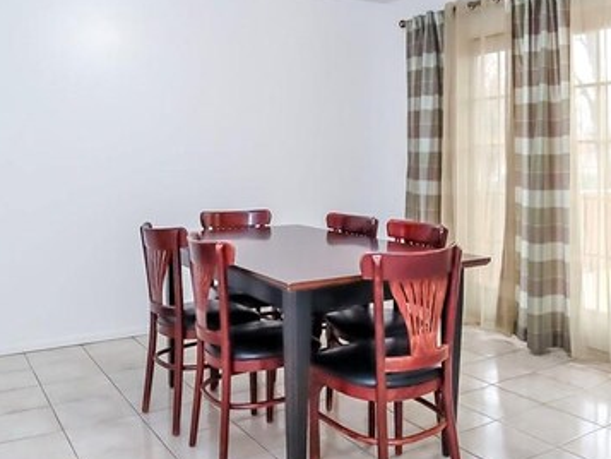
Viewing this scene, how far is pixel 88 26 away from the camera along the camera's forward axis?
3.90 meters

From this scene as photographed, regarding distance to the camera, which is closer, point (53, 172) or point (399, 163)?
point (53, 172)

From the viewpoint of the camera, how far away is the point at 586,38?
3.29 metres

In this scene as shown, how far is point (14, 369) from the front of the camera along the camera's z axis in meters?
3.62

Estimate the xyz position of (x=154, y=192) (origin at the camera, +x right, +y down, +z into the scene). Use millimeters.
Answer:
(-1009, -260, 4207)

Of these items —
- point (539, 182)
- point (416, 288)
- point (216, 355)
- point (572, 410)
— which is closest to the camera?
point (416, 288)

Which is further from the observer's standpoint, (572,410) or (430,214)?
(430,214)

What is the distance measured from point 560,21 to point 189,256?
2.52 meters

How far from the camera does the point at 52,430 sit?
2795 mm

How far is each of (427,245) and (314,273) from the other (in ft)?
2.63

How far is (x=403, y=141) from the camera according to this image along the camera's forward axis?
16.2ft

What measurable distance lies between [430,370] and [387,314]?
2.05 ft

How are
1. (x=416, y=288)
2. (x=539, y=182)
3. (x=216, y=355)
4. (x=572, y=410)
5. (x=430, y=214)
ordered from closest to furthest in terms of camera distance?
1. (x=416, y=288)
2. (x=216, y=355)
3. (x=572, y=410)
4. (x=539, y=182)
5. (x=430, y=214)

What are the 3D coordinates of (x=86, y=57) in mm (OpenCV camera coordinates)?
(-1384, -1103, 3916)

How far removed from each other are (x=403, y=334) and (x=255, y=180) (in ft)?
8.08

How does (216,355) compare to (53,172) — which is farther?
(53,172)

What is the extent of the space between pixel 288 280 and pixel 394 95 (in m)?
3.29

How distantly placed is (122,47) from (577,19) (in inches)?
112

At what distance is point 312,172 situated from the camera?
4.81m

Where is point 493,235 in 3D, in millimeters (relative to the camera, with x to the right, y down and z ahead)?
(1286, 37, 4070)

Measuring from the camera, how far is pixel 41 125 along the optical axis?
3.84m

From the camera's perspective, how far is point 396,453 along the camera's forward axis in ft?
8.14

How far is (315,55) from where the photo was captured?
4744 mm
